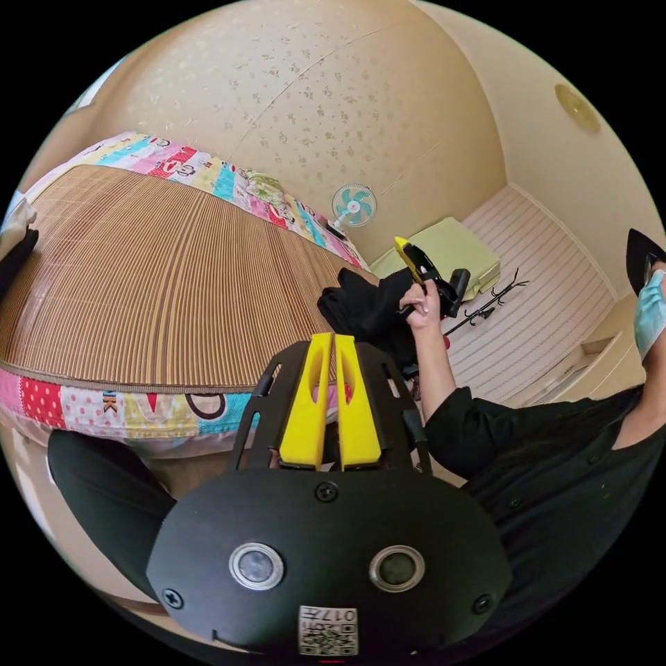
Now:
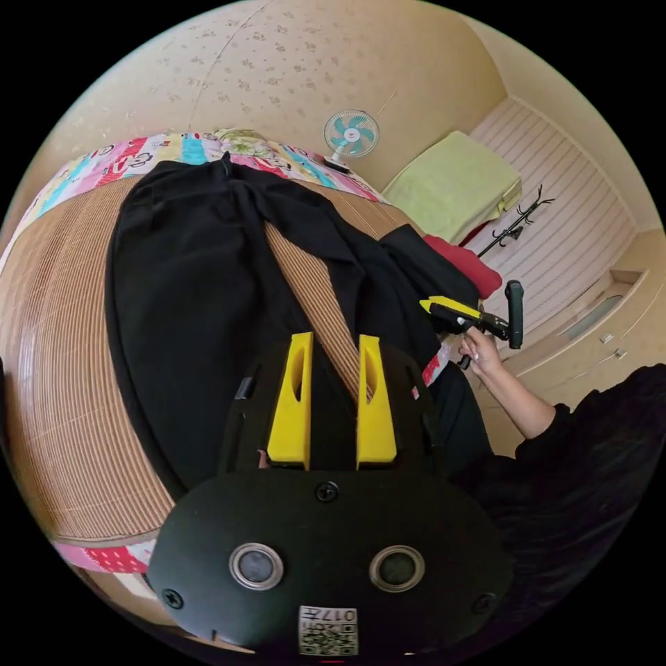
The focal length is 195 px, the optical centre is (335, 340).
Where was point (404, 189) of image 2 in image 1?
[393, 264]
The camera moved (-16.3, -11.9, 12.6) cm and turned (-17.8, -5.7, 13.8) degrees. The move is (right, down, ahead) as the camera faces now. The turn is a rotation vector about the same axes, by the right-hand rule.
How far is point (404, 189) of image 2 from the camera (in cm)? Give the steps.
In image 1: (393, 264)
Lens distortion: too large to triangulate
Estimated depth ≈ 181.3 cm
